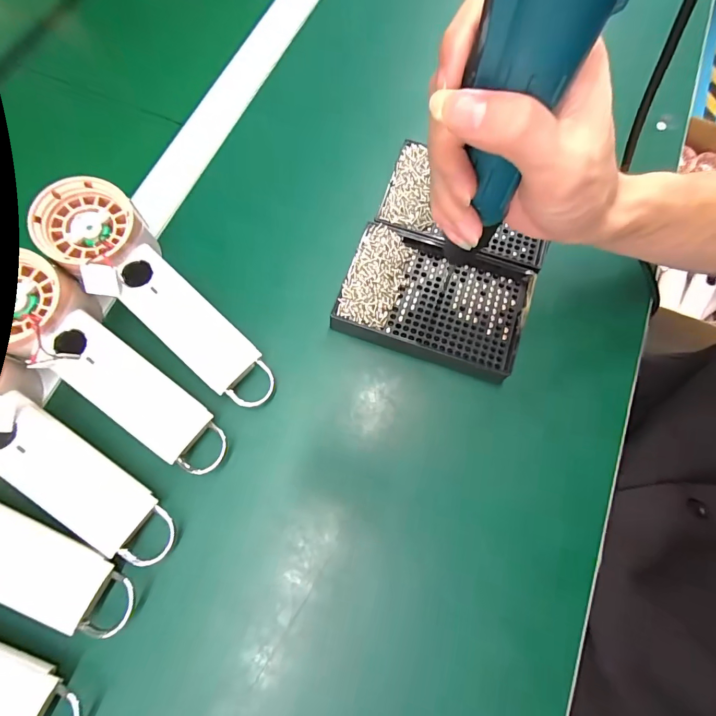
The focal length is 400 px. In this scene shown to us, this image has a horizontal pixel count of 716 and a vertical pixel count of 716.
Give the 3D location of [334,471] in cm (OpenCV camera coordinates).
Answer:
(-1.7, 8.1, 28.6)

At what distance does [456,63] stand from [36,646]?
381 mm

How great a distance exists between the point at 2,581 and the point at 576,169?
36.2cm

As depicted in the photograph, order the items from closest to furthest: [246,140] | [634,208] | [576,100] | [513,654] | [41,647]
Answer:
[576,100] < [634,208] < [41,647] < [513,654] < [246,140]

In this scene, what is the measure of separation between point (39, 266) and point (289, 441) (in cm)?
20.0

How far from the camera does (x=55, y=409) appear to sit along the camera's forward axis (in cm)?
27.3

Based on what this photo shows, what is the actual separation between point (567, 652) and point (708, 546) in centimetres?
11.2

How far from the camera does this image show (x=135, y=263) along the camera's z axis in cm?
27.8

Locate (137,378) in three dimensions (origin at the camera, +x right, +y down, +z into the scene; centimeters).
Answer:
(-14.8, 1.4, 27.0)

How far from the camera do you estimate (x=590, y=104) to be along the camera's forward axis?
0.542 feet

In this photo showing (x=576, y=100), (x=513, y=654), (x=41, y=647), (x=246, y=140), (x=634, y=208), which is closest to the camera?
(x=576, y=100)

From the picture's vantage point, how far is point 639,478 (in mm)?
272

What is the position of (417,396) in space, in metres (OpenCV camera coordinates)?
(0.045, 0.029, 0.303)

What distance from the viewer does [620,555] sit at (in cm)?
28.4

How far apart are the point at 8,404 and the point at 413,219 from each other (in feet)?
0.997

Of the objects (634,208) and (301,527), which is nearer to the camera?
(634,208)

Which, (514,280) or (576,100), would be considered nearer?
(576,100)

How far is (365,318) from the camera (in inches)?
11.59

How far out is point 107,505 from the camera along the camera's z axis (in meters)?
0.249

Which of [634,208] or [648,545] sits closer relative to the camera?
[634,208]

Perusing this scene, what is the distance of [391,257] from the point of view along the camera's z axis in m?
0.309

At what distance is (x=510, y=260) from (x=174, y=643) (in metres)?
0.346

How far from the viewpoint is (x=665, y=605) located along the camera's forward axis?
258 mm
